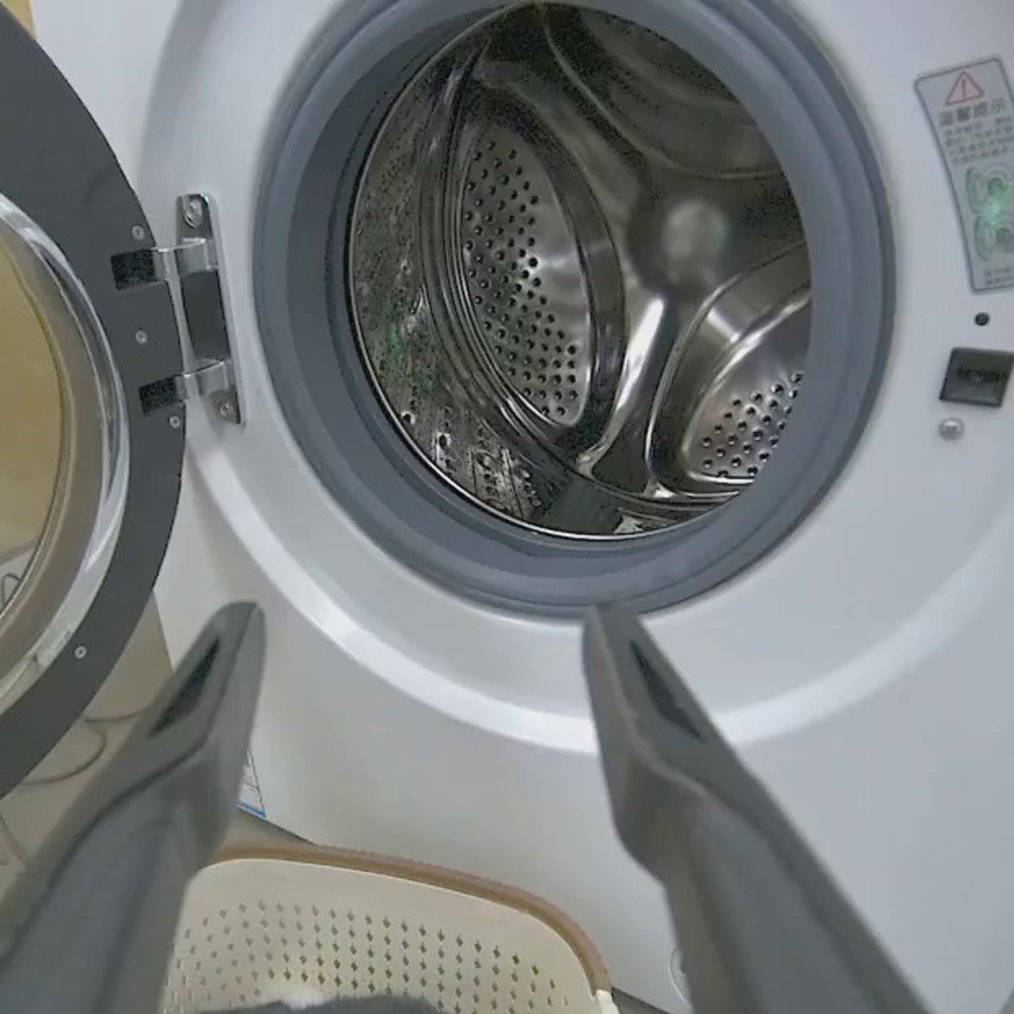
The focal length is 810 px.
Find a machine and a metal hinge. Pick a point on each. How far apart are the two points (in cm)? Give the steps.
Machine: pixel (430, 321), depth: about 78.7 cm
Metal hinge: pixel (190, 264), depth: about 48.0 cm
Offset across the image: about 16.5 cm
Depth offset = 78.7 - 48.0 = 30.7 cm
Distance = sqrt(offset across the image^2 + depth offset^2) = sqrt(16.5^2 + 30.7^2) = 34.9 cm
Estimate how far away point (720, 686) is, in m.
0.43
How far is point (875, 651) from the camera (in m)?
0.38
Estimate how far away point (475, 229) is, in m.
0.77
